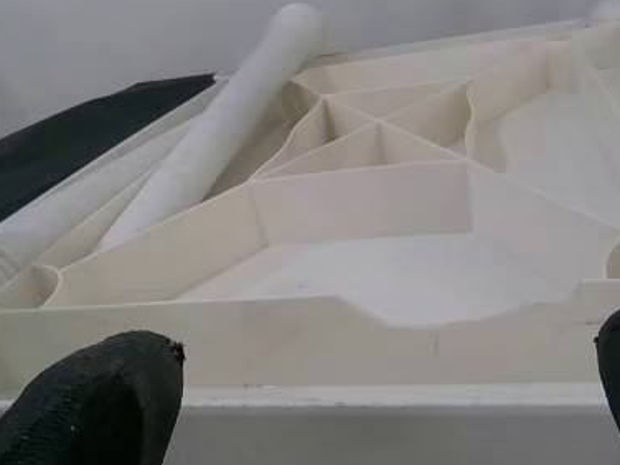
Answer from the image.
What's farther from the viewpoint: the surface at 469,338 or the surface at 266,220?
The surface at 266,220.
Does the surface at 10,297 fall at a range of less than 30 centimeters from the camera?
Yep.
Find the depth of the surface at 58,206. Round it.
29 centimeters.
i need the depth for the surface at 431,225
Round it.
28 centimeters.
How do the surface at 429,239 and the surface at 360,155 compare, which is closer to the camera?
The surface at 429,239.
